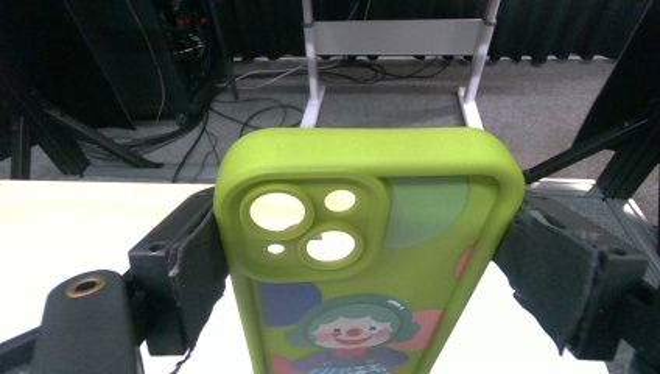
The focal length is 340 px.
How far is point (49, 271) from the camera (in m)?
0.339
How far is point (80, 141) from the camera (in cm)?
146.2
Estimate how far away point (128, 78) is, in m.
1.379
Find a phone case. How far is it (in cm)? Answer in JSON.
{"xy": [365, 214], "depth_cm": 7.9}
